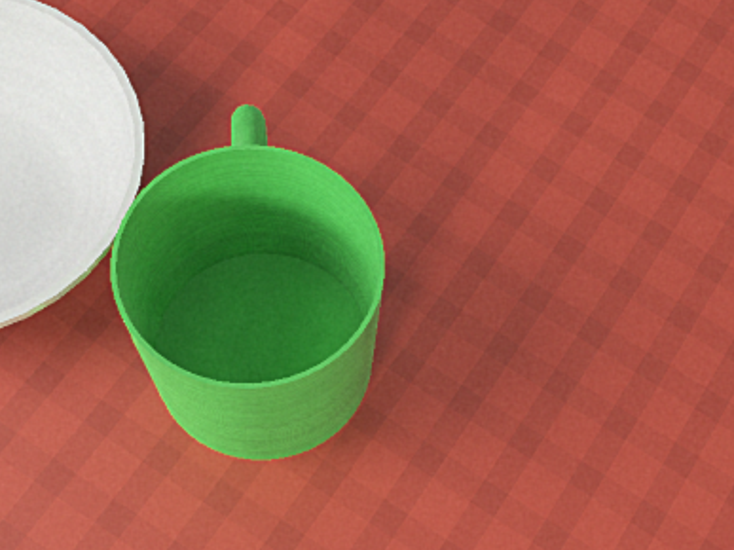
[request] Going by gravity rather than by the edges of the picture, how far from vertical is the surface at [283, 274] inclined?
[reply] about 90°
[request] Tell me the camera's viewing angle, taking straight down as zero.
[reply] about 26°
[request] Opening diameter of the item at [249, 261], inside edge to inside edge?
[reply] about 7.0cm
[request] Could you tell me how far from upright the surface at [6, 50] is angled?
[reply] about 40°
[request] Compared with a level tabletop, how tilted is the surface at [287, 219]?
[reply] about 89°
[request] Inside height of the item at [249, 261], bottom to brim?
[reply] about 6.3cm
